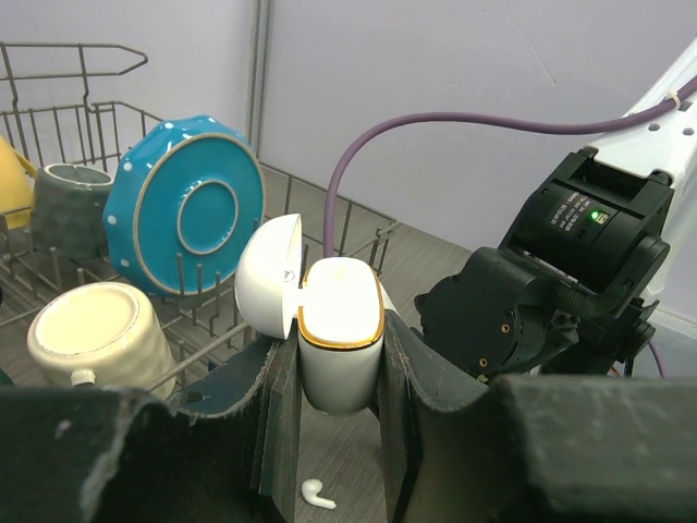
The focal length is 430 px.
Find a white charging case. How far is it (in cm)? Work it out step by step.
Position in the image: (338, 305)
Edges: (258, 230), (376, 381)
Size in the image = √((376 − 258)² + (381 − 230)²) = 192 px
Actual size ≈ 5.1 cm
Distance from the camera = focal length × actual size ÷ size in the image = 430 × 5.1 ÷ 192 = 11.4 cm
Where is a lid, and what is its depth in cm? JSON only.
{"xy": [267, 280], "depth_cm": 10.1}
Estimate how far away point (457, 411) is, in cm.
4.0
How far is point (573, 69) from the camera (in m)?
0.659
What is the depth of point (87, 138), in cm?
65.1
